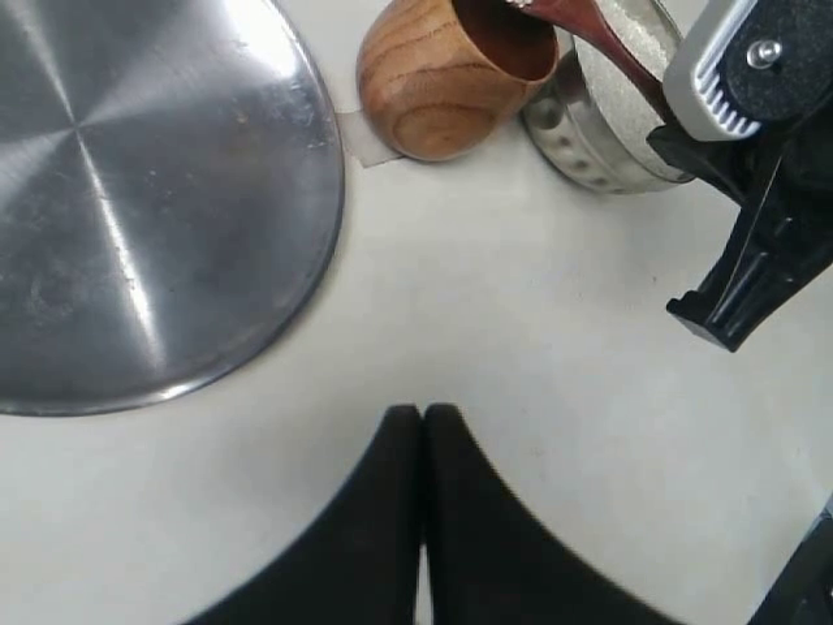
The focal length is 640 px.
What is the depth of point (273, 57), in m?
0.272
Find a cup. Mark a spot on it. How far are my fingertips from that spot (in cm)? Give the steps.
Where the fingertips would meet: pixel (422, 453), depth ≈ 12.0 cm
Cup: pixel (449, 68), depth ≈ 26.3 cm
Forward = object depth - fingertip depth = 26.3 - 12.0 = 14.3 cm
Right of the fingertips ≈ 1.3 cm
Down from the fingertips ≈ -12.0 cm
Straight-line distance = √(forward² + right² + down²) = √(14.3² + 1.3² + (-12.0)²) = 18.7 cm
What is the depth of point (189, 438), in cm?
22.2
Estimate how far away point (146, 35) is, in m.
0.247
